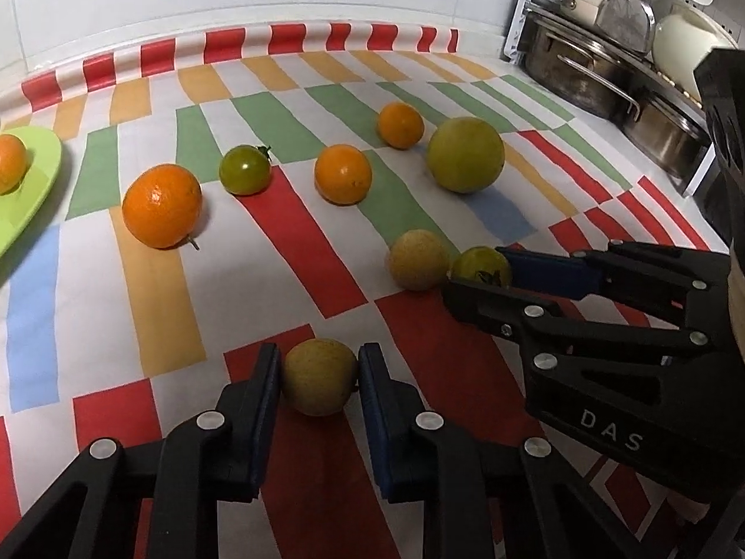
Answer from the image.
1. Say whether the dark green tomato at 245,169 appears up or down from the small round tan-yellow fruit at 319,377 in the image.
up
2. The small round tan-yellow fruit at 319,377 won't move. To reach it, does the big yellow-green citrus go up or down in the image?
down
3. If the big yellow-green citrus were picked up and set down at the dark green tomato at 245,169, which way would it have moved across the image: left or right?
left
4. To bring the small round tan-yellow fruit at 319,377 to the big yellow-green citrus, should the robot move it toward the left or the right side of the image?
right
5. At a 0.6 inches opening, is the dark green tomato at 245,169 too wide for the gripper fingers?
yes
